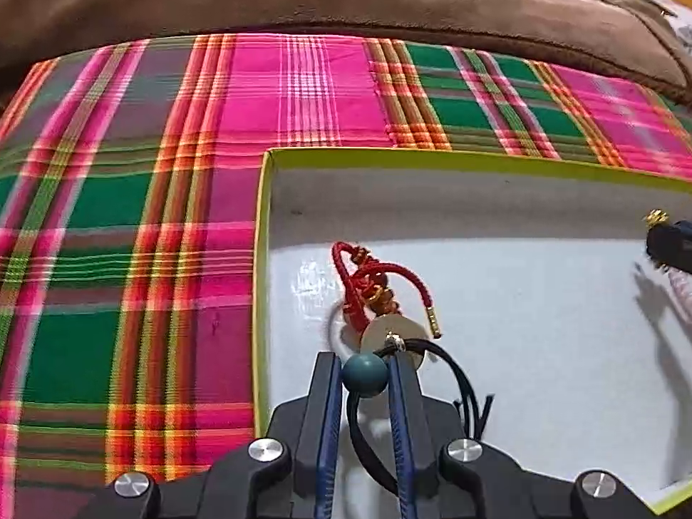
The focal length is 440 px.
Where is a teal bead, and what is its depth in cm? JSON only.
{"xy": [363, 372], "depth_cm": 11.6}
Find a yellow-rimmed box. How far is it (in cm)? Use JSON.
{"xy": [556, 311], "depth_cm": 17.4}
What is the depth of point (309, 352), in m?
0.15
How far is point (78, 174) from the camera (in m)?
0.18
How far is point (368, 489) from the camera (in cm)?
11.9
